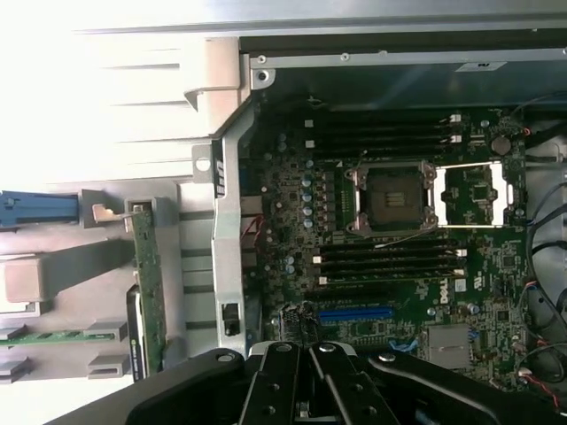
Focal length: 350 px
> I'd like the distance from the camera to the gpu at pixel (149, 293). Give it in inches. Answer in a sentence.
The camera's distance to the gpu at pixel (149, 293) comes out to 12.2 inches.
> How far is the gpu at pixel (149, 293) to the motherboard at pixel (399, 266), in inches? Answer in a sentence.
distance from the gpu at pixel (149, 293) to the motherboard at pixel (399, 266) is roughly 9.7 inches
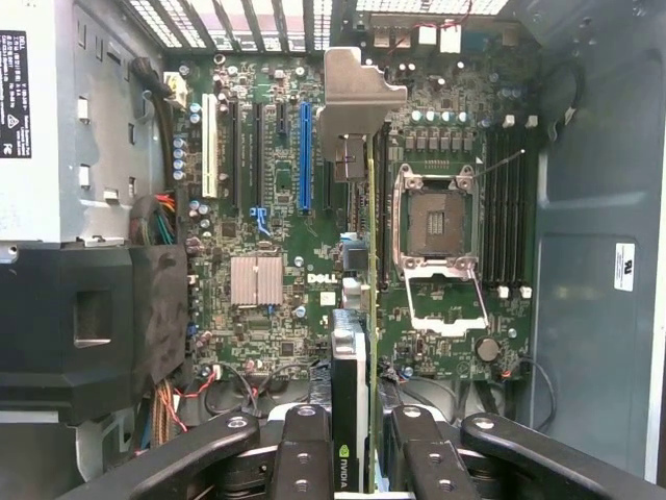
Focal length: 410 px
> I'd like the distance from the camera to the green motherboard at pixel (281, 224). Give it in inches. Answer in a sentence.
The camera's distance to the green motherboard at pixel (281, 224) comes out to 14.2 inches.
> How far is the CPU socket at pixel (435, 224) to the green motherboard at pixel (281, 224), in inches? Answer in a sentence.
distance from the CPU socket at pixel (435, 224) to the green motherboard at pixel (281, 224) is roughly 5.4 inches
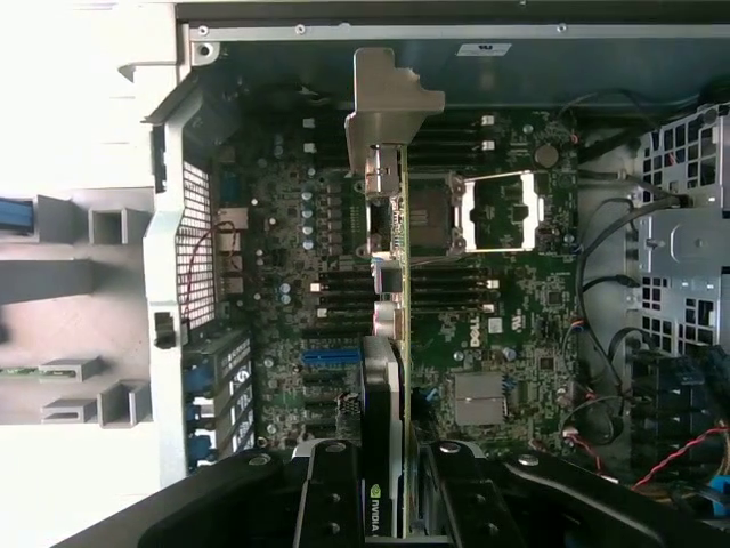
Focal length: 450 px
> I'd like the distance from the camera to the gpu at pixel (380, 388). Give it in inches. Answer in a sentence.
The camera's distance to the gpu at pixel (380, 388) comes out to 5.4 inches.
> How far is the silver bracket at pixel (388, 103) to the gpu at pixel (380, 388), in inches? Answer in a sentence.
distance from the silver bracket at pixel (388, 103) to the gpu at pixel (380, 388) is roughly 3.3 inches
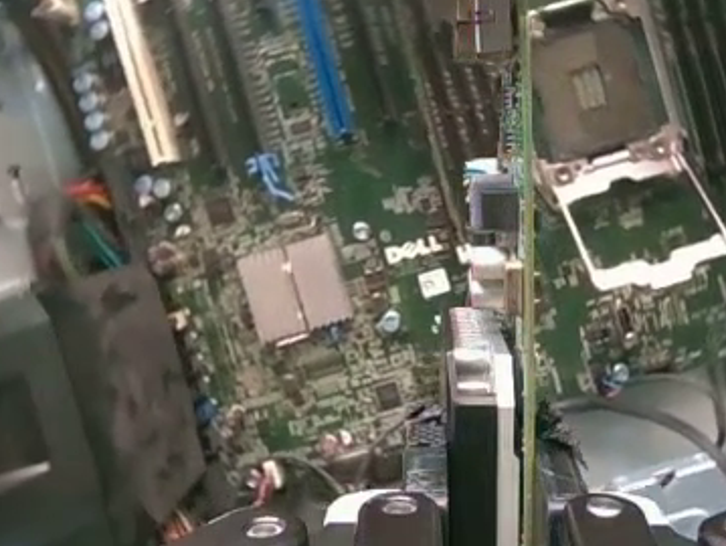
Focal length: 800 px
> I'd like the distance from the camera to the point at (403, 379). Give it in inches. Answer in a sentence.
The camera's distance to the point at (403, 379) comes out to 15.2 inches.
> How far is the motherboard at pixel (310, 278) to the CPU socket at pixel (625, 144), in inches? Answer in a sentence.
distance from the motherboard at pixel (310, 278) to the CPU socket at pixel (625, 144) is roughly 6.3 inches
